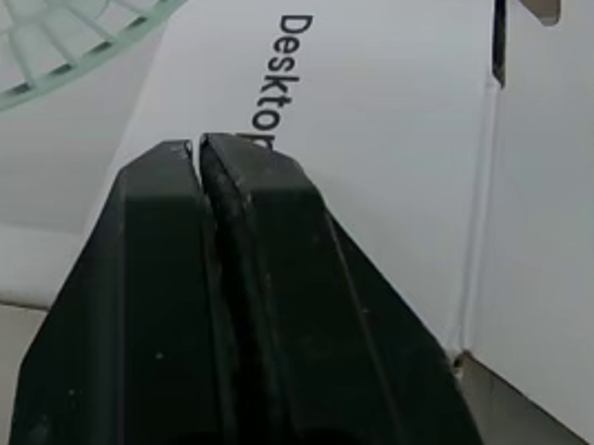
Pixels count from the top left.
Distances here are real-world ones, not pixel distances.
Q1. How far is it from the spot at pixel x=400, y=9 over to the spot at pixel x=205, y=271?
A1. About 67 millimeters

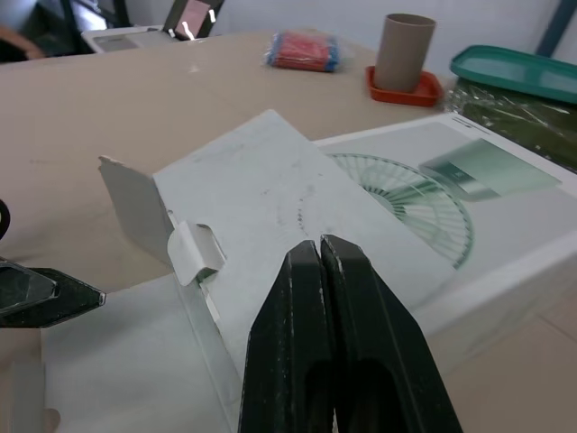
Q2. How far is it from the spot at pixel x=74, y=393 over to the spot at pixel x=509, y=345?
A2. About 258 millimeters

